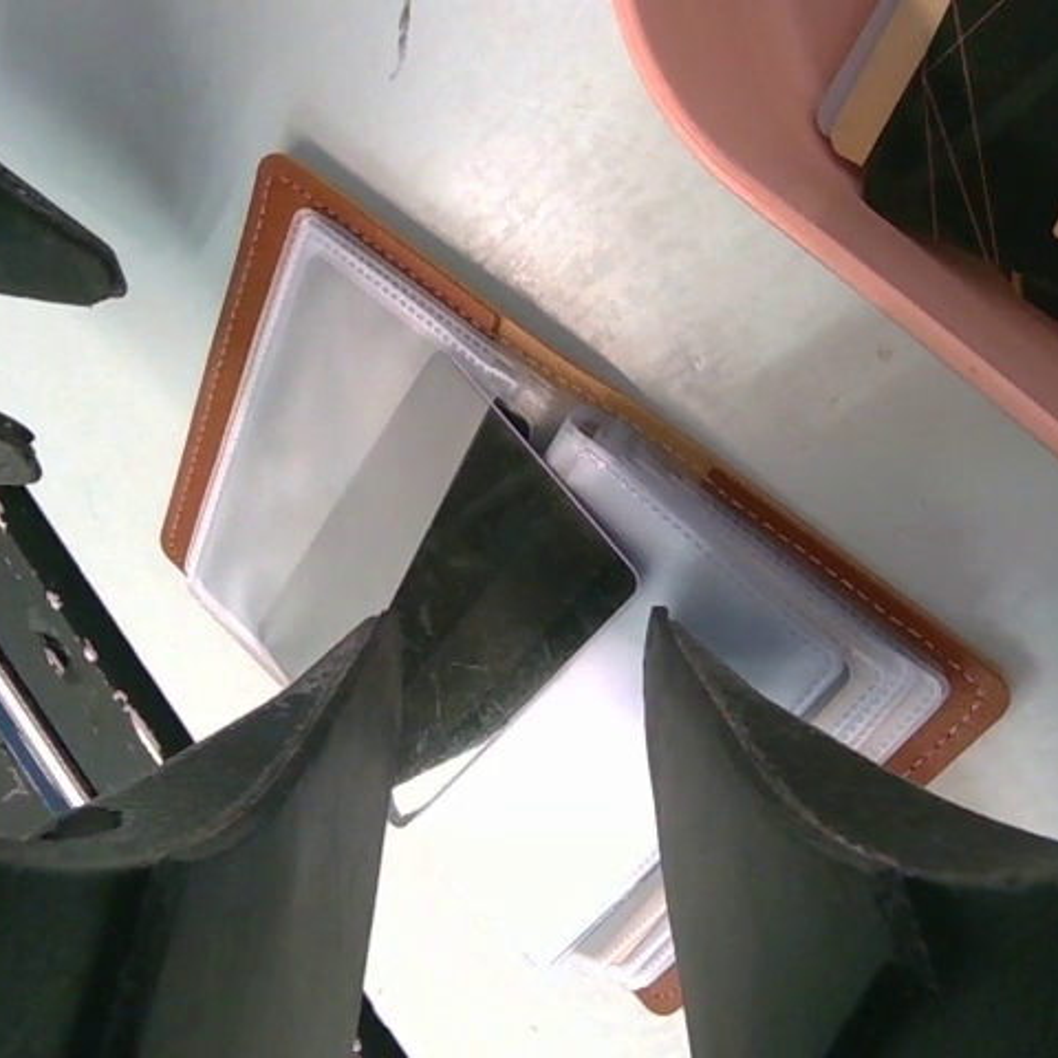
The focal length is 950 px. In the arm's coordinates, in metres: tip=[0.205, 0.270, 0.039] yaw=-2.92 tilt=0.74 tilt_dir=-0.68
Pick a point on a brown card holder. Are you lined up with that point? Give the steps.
Brown card holder: pixel (292, 192)
Where the gripper would land, going straight down: (555, 610)
Gap right in the image: about -0.063 m
Gap up in the image: about 0.066 m
Image right, in the arm's axes = (cos(yaw), sin(yaw)) = (cos(-2.92), sin(-2.92)) = (-0.976, -0.220)
Image up, in the arm's axes = (-sin(yaw), cos(yaw)) = (0.220, -0.976)
Move = gap right * image right + gap up * image up = -0.063 * (-0.976, -0.220) + 0.066 * (0.220, -0.976) = (0.076, -0.051) m
Target = tip + move = (0.205, 0.270) + (0.076, -0.051) = (0.281, 0.219) m
Distance to move = sqrt(0.076^2 + (-0.051)^2) = 0.092 m
Lined up (within 0.02 m)? 0.092 >= 0.02, so no
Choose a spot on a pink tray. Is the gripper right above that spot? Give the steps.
Pink tray: pixel (739, 56)
Where the gripper would land, going straight down: (555, 610)
Gap right in the image: about 0.028 m
Gap up in the image: about 0.081 m
Image right, in the arm's axes = (cos(yaw), sin(yaw)) = (cos(-2.92), sin(-2.92)) = (-0.976, -0.220)
Image up, in the arm's axes = (-sin(yaw), cos(yaw)) = (0.220, -0.976)
Move = gap right * image right + gap up * image up = 0.028 * (-0.976, -0.220) + 0.081 * (0.220, -0.976) = (-0.010, -0.085) m
Target = tip + move = (0.205, 0.270) + (-0.010, -0.085) = (0.195, 0.185) m
Distance to move = sqrt((-0.010)^2 + (-0.085)^2) = 0.086 m
Lined up (within 0.02 m)? 0.086 >= 0.02, so no
